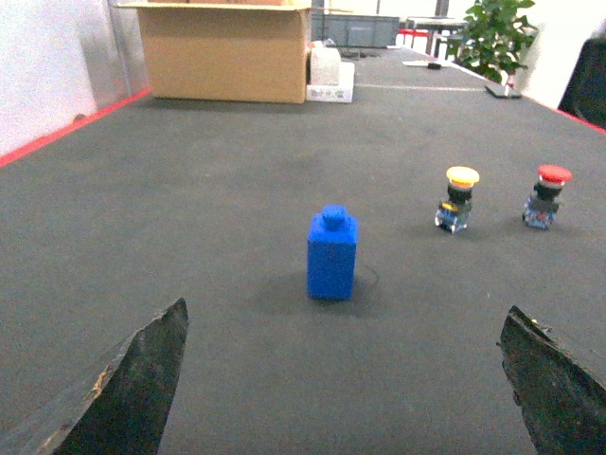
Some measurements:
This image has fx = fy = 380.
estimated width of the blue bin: 4.5 centimeters.
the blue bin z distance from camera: 36.4 centimeters.
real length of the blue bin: 9.8 centimeters.
